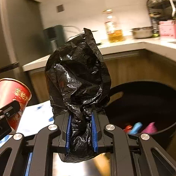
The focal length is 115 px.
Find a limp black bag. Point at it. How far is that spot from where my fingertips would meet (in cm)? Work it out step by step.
Where the fingertips would meet: pixel (82, 109), depth ~ 12.9 cm
Limp black bag: pixel (78, 78), depth ~ 11.0 cm
Forward = object depth - fingertip depth = 11.0 - 12.9 = -1.9 cm
Right of the fingertips ~ -0.3 cm
Down from the fingertips ~ -3.6 cm
Straight-line distance = sqrt(forward**2 + right**2 + down**2) = sqrt((-1.9)**2 + (-0.3)**2 + (-3.6)**2) = 4.1 cm
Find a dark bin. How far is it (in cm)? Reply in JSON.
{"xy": [154, 108], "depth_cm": 31.2}
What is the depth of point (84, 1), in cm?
112.4
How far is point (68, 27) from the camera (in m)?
1.256
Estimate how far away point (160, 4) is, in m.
0.762
